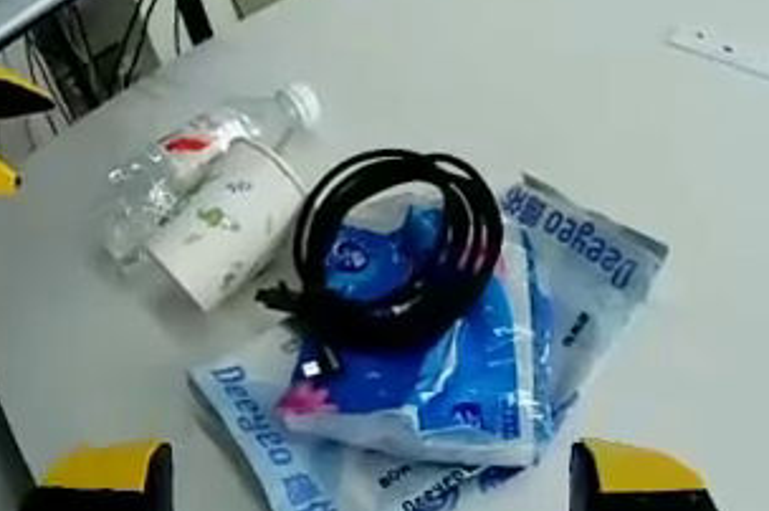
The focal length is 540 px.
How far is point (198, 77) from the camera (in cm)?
51.7
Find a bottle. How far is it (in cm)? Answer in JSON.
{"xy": [155, 180], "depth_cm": 31.0}
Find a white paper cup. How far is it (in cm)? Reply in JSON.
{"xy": [233, 223], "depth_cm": 26.4}
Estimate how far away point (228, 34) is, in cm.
59.0
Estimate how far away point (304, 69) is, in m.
0.48
